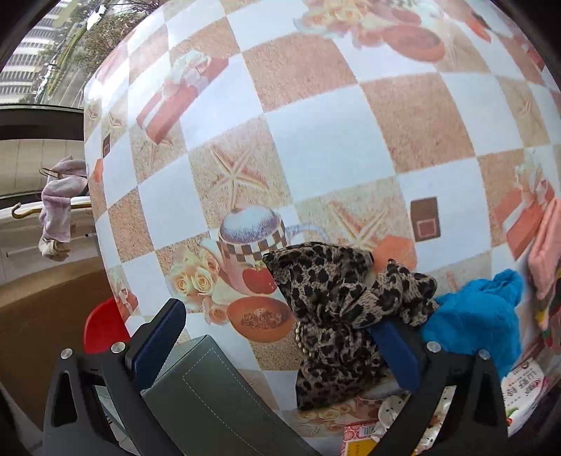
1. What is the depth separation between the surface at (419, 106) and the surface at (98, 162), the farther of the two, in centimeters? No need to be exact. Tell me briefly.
It's 9 centimetres farther away.
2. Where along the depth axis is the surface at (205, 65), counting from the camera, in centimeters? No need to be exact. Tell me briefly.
13 centimetres, roughly.
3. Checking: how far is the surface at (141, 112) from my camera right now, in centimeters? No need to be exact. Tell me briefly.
The camera is 15 centimetres from the surface at (141, 112).
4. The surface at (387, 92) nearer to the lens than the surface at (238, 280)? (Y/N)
Y
